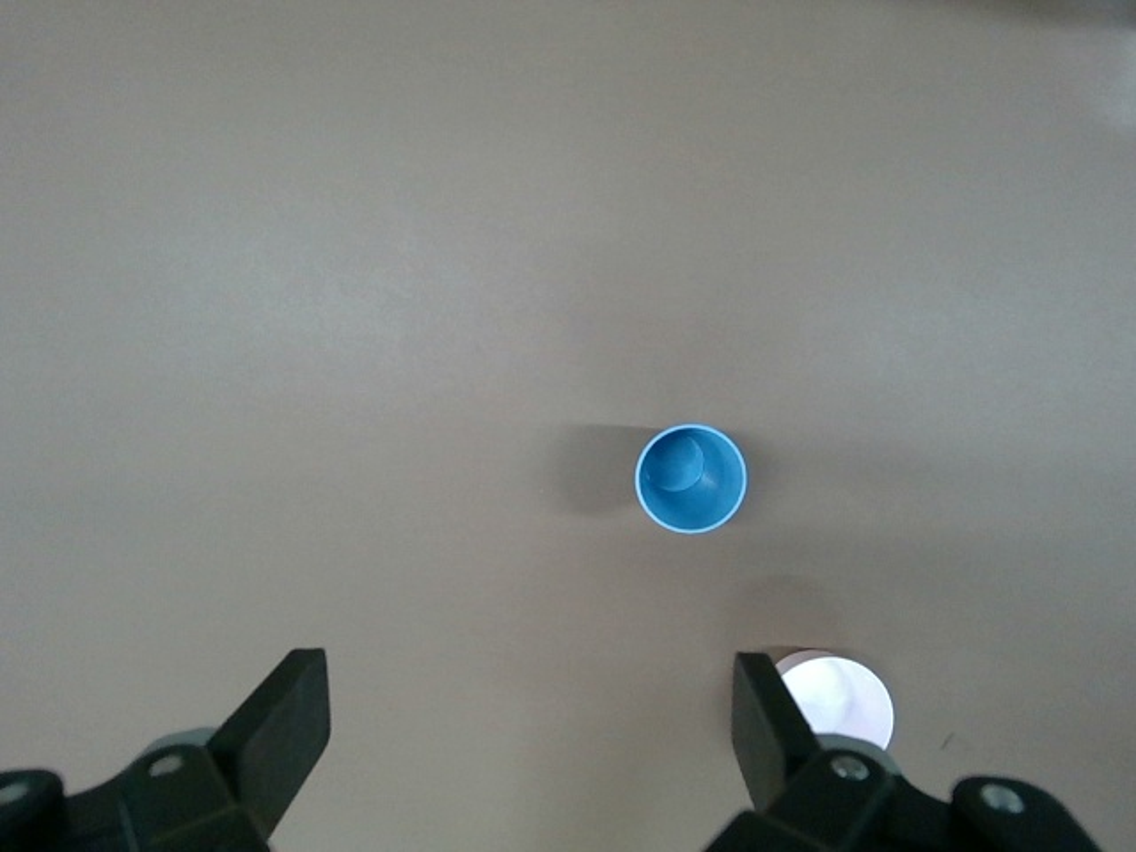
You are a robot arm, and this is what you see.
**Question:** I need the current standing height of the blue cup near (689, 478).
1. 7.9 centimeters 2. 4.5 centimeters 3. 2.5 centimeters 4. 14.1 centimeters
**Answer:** 1.

